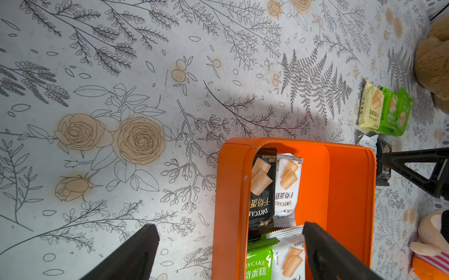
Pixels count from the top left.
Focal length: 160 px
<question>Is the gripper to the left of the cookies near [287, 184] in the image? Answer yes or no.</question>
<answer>Yes</answer>
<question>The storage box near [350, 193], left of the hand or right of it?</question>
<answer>Right</answer>
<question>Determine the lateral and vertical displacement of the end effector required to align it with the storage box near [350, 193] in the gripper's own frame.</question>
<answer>6.7 inches to the right / 2.8 inches down</answer>
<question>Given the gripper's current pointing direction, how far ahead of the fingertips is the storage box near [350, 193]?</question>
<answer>3.9 inches</answer>
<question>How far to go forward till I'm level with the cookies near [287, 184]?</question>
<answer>3.2 inches</answer>
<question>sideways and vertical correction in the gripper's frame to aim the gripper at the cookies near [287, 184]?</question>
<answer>2.9 inches to the right / 1.6 inches down</answer>
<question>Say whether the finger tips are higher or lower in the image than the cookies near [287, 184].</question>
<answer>Lower</answer>
